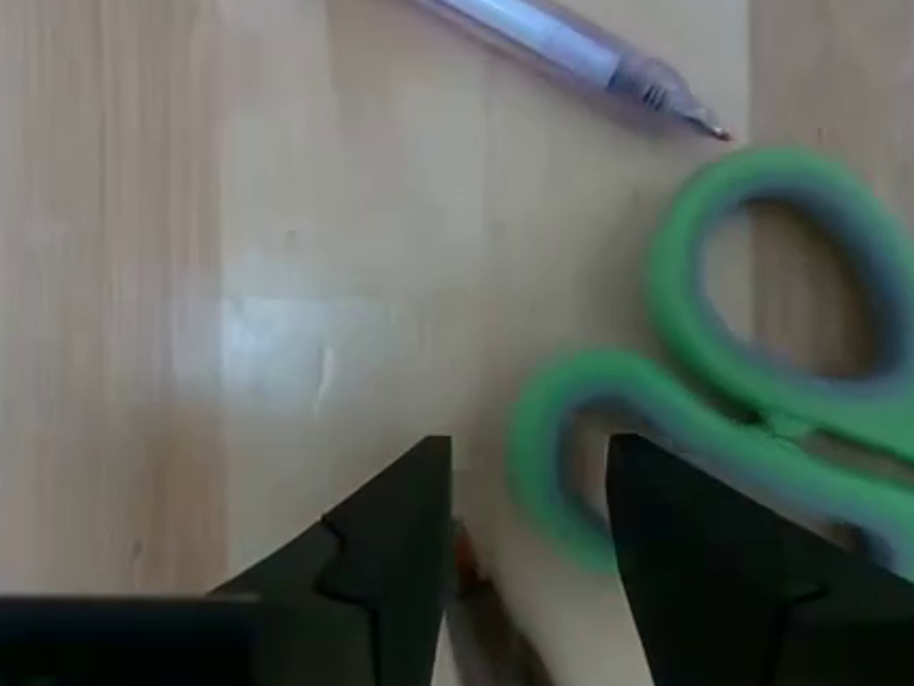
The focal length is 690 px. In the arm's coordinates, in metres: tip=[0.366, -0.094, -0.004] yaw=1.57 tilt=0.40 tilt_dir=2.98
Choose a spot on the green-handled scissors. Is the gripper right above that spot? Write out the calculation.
Green-handled scissors: at (789, 385)
Spot straight below the gripper: (536, 468)
Offset right in the image ≈ 0.039 m
Offset up in the image ≈ 0.013 m
Image right, in the arm's axes = (cos(yaw), sin(yaw)) = (cos(1.57), sin(1.57)) = (0.001, 1.000)
Image up, in the arm's axes = (-sin(yaw), cos(yaw)) = (-1.000, 0.001)
Move = offset right × image right + offset up × image up = 0.039 × (0.001, 1.000) + 0.013 × (-1.000, 0.001) = (-0.013, 0.039) m
Goal = tip + move = (0.366, -0.094) + (-0.013, 0.039) = (0.353, -0.055) m
Distance to move = √((-0.013)² + 0.039²) = 0.041 m
Lined up (within 0.02 m)? 0.041 ≥ 0.02, so no
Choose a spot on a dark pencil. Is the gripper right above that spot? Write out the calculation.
Dark pencil: at (490, 620)
Spot straight below the gripper: (536, 468)
Offset right in the image ≈ -0.007 m
Offset up in the image ≈ -0.024 m
Image right, in the arm's axes = (cos(yaw), sin(yaw)) = (cos(1.57), sin(1.57)) = (0.001, 1.000)
Image up, in the arm's axes = (-sin(yaw), cos(yaw)) = (-1.000, 0.001)
Move = offset right × image right + offset up × image up = -0.007 × (0.001, 1.000) + (-0.024) × (-1.000, 0.001) = (0.024, -0.007) m
Goal = tip + move = (0.366, -0.094) + (0.024, -0.007) = (0.390, -0.101) m
Distance to move = √(0.024² + (-0.007)²) = 0.025 m
Lined up (within 0.02 m)? 0.025 ≥ 0.02, so no
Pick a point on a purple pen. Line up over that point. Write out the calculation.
Purple pen: at (511, 20)
Spot straight below the gripper: (536, 468)
Offset right in the image ≈ -0.004 m
Offset up in the image ≈ 0.070 m
Image right, in the arm's axes = (cos(yaw), sin(yaw)) = (cos(1.57), sin(1.57)) = (0.001, 1.000)
Image up, in the arm's axes = (-sin(yaw), cos(yaw)) = (-1.000, 0.001)
Move = offset right × image right + offset up × image up = -0.004 × (0.001, 1.000) + 0.070 × (-1.000, 0.001) = (-0.070, -0.004) m
Goal = tip + move = (0.366, -0.094) + (-0.070, -0.004) = (0.296, -0.098) m
Distance to move = √((-0.070)² + (-0.004)²) = 0.070 m
Lined up to begin with (within 0.02 m)? 0.070 ≥ 0.02, so no
